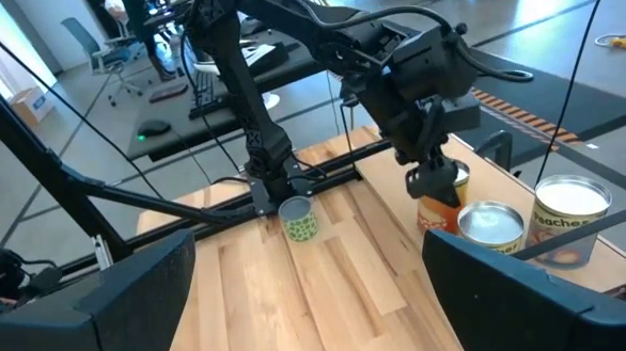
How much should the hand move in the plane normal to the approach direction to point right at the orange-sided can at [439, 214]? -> Right by 21.1 centimeters and down by 15.6 centimeters
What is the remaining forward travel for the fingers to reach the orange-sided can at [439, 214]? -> About 33.9 centimeters
